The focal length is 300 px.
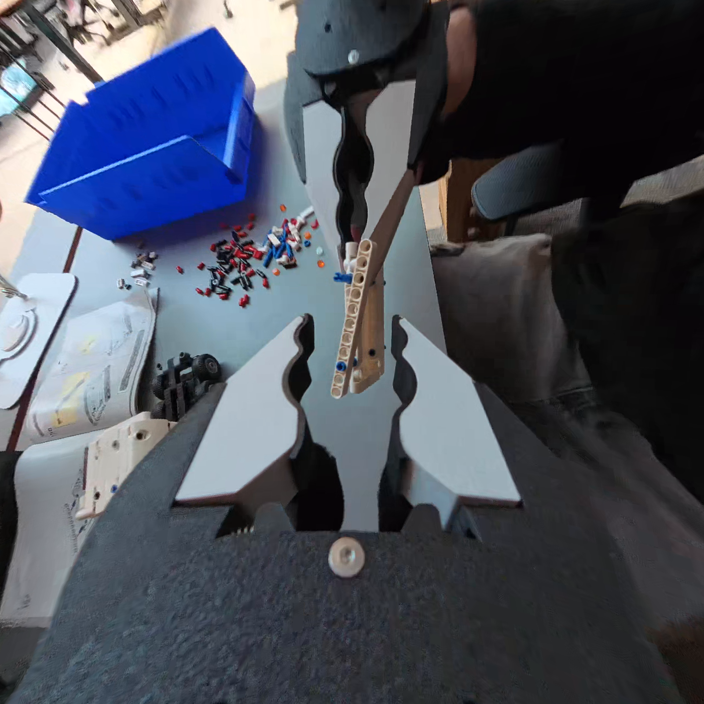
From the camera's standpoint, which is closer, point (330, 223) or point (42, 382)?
point (330, 223)

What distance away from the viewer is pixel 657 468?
285mm

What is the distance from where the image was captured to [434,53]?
0.141m

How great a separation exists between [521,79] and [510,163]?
0.140 metres

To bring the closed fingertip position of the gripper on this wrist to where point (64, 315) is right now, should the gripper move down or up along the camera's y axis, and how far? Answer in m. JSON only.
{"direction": "up", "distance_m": 0.044}

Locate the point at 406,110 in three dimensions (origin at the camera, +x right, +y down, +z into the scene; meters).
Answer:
(0.027, -0.120, 0.147)

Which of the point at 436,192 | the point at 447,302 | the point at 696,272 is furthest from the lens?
the point at 436,192

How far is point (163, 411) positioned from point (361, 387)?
24.5cm

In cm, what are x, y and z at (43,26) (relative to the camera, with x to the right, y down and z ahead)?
(-215.7, -227.2, 206.2)

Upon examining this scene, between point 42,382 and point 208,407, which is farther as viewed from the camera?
point 42,382

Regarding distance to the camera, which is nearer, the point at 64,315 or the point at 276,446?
the point at 276,446

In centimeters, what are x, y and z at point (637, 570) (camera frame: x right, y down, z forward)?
(27.5, 21.0, 28.5)

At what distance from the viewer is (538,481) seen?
6.6 cm

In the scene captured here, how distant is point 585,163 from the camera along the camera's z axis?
1.018 ft

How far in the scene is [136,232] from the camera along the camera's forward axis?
1.561 feet

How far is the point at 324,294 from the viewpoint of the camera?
327 mm

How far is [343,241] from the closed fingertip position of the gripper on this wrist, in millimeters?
52

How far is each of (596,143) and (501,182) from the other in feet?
0.289

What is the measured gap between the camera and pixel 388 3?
141mm

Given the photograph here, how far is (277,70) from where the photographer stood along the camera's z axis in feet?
6.168

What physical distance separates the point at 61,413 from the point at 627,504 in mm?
649

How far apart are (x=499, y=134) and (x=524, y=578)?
327mm

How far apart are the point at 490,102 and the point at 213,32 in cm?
40.8

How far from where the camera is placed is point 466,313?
40.8 centimetres

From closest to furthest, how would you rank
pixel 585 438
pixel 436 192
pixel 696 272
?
pixel 696 272 < pixel 585 438 < pixel 436 192

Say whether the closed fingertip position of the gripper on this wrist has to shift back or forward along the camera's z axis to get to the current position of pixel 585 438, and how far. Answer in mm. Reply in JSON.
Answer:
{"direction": "forward", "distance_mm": 166}

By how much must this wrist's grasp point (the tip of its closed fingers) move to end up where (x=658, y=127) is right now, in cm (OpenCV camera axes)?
(27.3, -18.6, 11.1)
